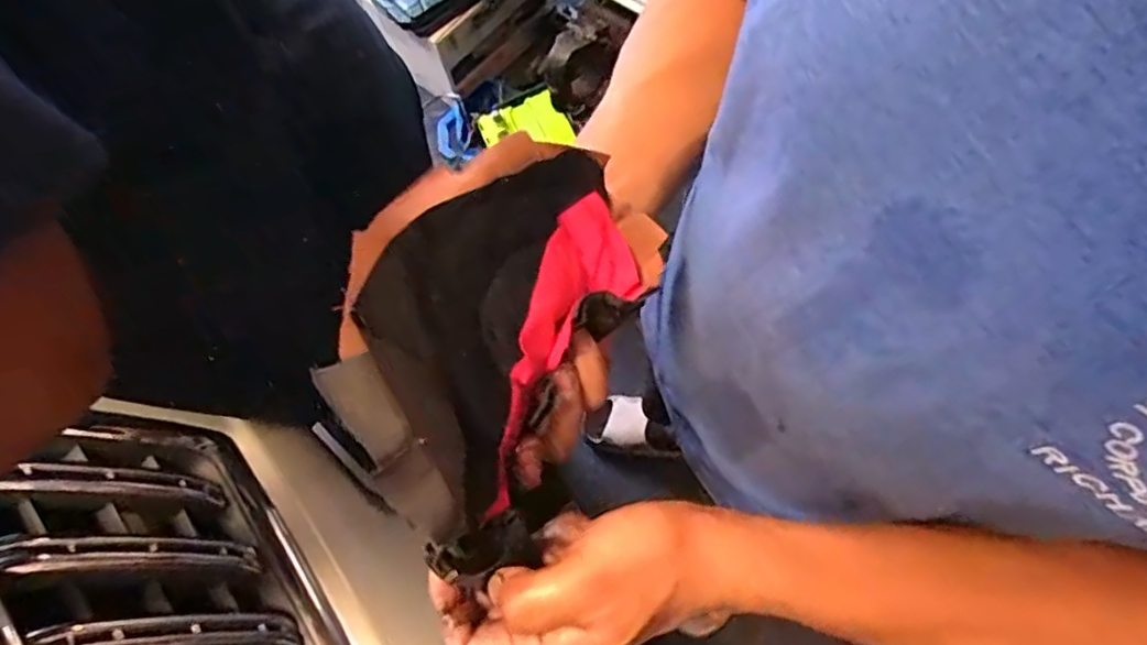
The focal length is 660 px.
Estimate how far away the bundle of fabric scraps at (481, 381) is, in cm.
27.7
